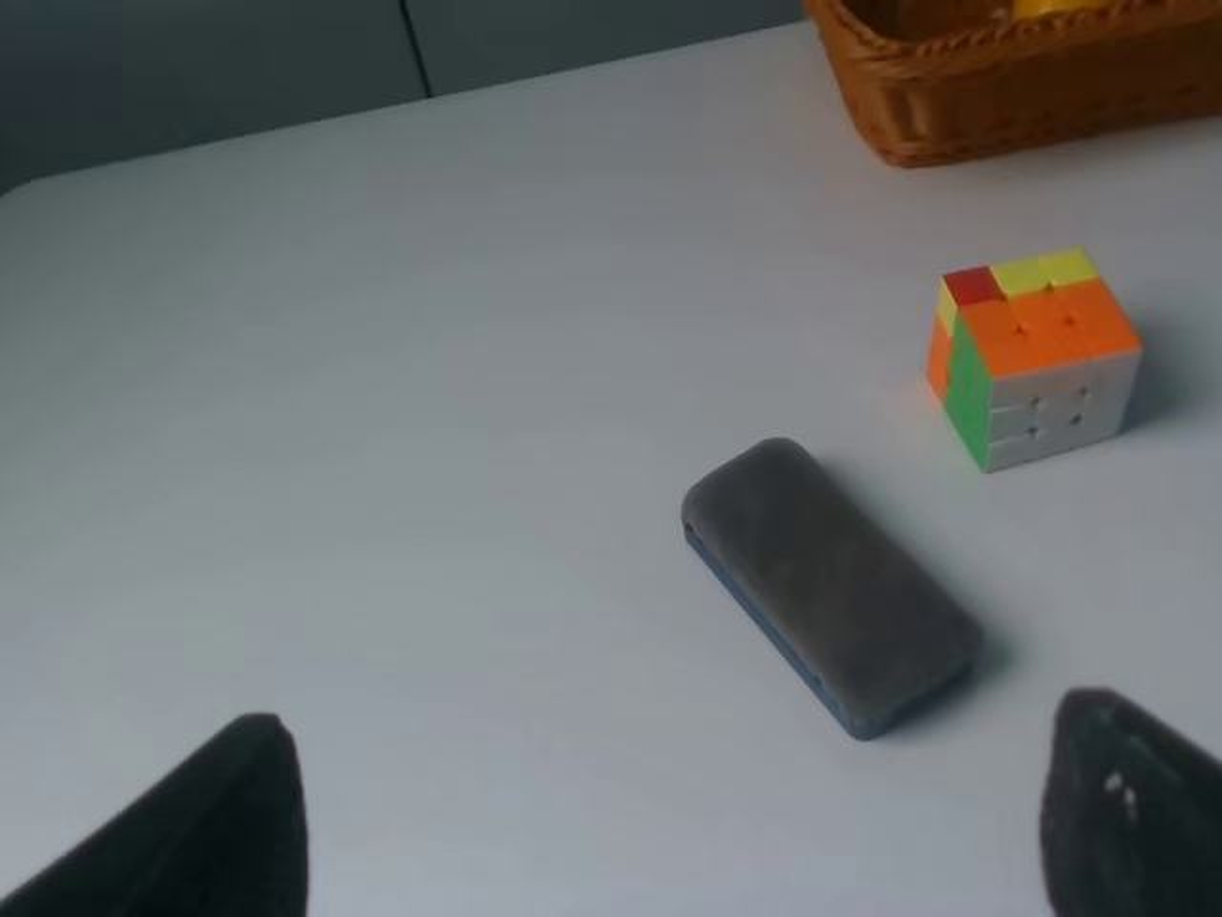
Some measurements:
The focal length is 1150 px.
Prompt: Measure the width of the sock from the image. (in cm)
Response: The camera can't see the sock from here.

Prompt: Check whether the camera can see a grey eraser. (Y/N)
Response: Y

